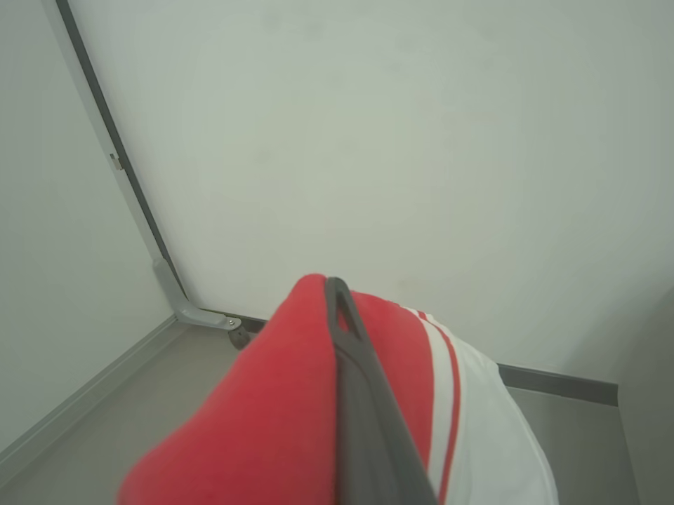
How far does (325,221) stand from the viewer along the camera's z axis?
0.659 metres

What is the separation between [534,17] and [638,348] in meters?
0.415

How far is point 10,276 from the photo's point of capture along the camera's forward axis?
2.078ft

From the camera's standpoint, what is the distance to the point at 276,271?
0.784m

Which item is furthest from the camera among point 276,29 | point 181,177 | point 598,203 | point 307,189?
point 181,177

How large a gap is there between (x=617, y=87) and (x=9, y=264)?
983mm

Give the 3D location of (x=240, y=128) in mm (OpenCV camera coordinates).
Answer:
(-176, -227, 655)

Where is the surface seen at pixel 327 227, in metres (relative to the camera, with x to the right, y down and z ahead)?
(-0.016, -0.047, 0.665)

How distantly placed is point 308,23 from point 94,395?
874 mm

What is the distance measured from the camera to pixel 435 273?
0.600 meters

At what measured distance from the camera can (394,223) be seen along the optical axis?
23.41 inches

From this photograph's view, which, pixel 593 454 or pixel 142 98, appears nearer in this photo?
pixel 593 454

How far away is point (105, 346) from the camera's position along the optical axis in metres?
0.786

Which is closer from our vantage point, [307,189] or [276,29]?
[276,29]

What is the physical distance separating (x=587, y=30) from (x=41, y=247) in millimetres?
939

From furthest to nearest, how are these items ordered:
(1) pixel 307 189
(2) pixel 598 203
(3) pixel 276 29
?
(1) pixel 307 189 → (3) pixel 276 29 → (2) pixel 598 203

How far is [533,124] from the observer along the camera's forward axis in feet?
1.452

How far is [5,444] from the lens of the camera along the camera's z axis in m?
0.616

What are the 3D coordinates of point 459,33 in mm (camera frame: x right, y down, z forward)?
(151, -268, 437)

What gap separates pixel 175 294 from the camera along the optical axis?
0.923 meters

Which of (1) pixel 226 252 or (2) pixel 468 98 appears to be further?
(1) pixel 226 252

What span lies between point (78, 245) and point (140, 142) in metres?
0.267

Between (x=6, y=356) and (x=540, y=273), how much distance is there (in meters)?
0.958
